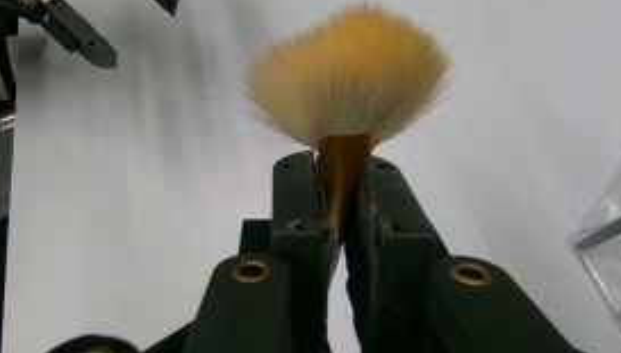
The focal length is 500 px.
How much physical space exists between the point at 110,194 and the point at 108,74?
0.108 meters

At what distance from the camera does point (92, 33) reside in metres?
0.237

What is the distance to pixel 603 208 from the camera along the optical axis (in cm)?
20.8

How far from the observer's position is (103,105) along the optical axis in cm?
35.0

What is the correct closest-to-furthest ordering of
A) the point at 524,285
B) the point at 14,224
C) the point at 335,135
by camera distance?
the point at 335,135
the point at 524,285
the point at 14,224

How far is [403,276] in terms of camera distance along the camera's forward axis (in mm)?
77

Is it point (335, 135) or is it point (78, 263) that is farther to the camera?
point (78, 263)

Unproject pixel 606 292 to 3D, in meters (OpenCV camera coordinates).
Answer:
(0.133, 0.052, 0.232)

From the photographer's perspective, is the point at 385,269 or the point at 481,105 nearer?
the point at 385,269

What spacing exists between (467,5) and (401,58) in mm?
282

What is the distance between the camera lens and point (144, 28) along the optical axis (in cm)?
38.4

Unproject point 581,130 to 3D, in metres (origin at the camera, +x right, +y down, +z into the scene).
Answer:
(0.147, -0.025, 0.276)

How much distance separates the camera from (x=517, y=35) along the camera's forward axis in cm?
31.7

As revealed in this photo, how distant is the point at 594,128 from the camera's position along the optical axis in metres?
0.276

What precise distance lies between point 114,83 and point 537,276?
303 millimetres

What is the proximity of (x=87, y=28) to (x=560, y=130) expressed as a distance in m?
0.256

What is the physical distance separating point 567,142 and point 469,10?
4.51 inches

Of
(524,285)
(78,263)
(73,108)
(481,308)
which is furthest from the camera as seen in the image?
(73,108)

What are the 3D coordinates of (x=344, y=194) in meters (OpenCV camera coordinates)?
(0.006, 0.003, 0.095)

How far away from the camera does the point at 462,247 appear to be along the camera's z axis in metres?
0.256

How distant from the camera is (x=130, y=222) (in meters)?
0.298

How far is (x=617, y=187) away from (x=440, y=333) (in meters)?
0.160
